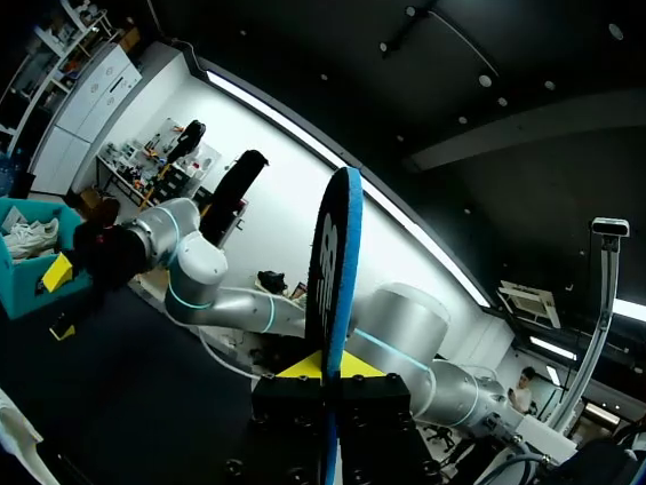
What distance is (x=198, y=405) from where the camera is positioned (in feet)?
1.586

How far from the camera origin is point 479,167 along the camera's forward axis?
92.62 inches

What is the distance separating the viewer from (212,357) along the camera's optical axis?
76.0 cm

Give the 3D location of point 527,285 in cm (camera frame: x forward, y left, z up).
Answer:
(252.0, -294.9, -56.3)

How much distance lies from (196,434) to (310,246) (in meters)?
2.844

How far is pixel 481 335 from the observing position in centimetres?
375.7

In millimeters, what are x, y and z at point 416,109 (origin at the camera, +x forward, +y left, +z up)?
(2305, -1039, 1539)

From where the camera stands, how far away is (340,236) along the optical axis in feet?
0.302

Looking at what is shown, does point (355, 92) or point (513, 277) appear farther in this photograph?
point (513, 277)

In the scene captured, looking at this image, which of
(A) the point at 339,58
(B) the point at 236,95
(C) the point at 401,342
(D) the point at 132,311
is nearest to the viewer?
(C) the point at 401,342

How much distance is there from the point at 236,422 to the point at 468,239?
3928mm

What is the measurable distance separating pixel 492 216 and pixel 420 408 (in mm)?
3520

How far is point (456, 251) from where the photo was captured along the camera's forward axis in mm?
3408

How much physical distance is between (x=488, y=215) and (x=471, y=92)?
1.990 meters

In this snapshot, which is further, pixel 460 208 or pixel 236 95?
pixel 460 208

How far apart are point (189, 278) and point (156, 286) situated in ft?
8.267

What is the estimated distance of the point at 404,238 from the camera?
3534 millimetres

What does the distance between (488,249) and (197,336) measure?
14.158 feet

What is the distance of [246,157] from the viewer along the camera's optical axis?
2.154 metres

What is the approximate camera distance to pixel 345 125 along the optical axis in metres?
2.937

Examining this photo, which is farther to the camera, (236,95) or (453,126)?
(236,95)

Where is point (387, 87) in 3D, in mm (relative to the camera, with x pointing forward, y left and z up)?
(2297, -706, 1798)

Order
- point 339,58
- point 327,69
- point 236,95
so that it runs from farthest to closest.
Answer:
point 236,95 → point 327,69 → point 339,58
